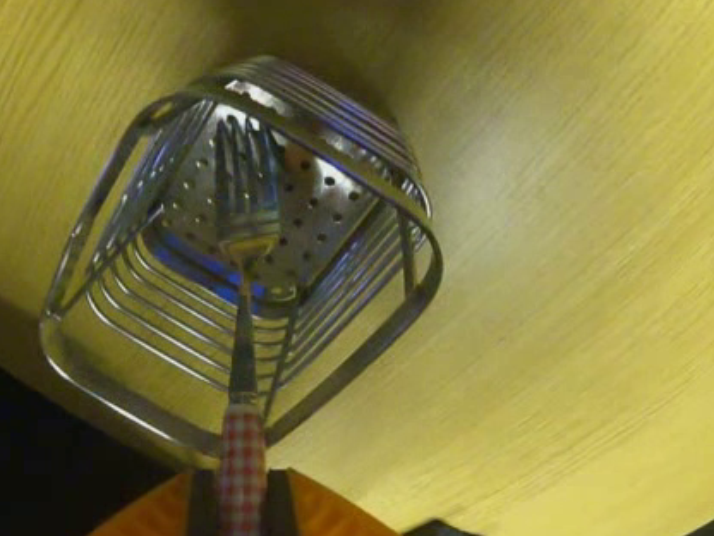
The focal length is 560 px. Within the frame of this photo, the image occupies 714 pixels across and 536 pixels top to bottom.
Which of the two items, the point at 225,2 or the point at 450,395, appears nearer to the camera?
the point at 225,2

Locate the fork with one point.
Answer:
(244,344)

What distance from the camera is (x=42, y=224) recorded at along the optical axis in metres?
0.227

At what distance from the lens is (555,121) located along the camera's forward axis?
0.193 metres

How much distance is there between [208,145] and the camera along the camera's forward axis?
186 millimetres

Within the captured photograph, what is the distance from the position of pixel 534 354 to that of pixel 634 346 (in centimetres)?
5.2

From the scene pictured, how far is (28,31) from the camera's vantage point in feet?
0.585

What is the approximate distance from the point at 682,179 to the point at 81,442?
362mm

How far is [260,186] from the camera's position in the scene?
0.182 meters

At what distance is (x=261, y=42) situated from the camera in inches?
7.19

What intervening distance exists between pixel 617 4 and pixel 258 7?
0.132m

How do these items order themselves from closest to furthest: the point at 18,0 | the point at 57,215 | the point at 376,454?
the point at 18,0 → the point at 57,215 → the point at 376,454

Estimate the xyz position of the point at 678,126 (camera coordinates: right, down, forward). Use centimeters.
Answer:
(13.1, -6.2, 19.2)

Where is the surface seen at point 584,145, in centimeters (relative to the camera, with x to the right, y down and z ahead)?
(8.8, -5.2, 19.8)

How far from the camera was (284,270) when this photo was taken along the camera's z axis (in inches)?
8.45

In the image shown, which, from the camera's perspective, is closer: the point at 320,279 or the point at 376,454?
the point at 320,279

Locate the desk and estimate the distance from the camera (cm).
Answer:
(591, 140), 19.6 cm

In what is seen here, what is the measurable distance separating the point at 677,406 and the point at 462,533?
16.3cm

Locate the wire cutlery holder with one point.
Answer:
(323, 210)

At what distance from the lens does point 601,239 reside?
217mm
